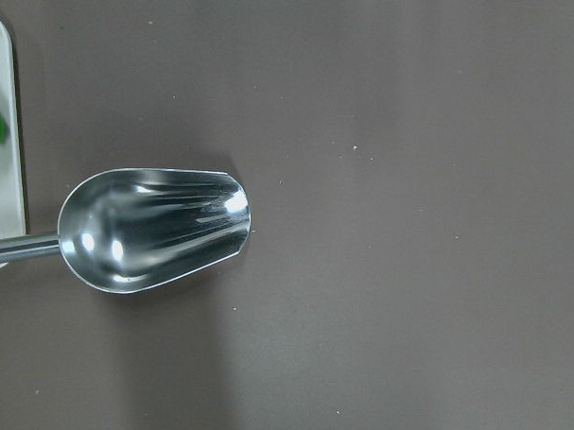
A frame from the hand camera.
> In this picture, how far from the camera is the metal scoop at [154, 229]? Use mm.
roughly 352 millimeters
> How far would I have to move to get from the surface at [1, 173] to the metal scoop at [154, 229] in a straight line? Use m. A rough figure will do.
roughly 0.15 meters
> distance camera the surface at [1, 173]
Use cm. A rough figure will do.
roughly 37 centimeters
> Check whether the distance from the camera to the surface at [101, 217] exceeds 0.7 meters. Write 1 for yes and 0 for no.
0
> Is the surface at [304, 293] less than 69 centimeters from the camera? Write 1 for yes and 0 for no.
1
